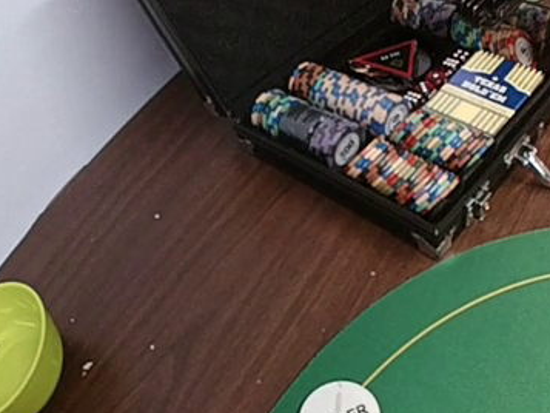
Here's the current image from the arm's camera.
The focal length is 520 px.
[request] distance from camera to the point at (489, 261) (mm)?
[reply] ~316 mm
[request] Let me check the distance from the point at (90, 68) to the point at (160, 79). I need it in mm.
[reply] ~89 mm
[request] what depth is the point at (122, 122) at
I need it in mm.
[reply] ~541 mm
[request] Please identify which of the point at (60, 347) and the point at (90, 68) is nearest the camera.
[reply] the point at (60, 347)
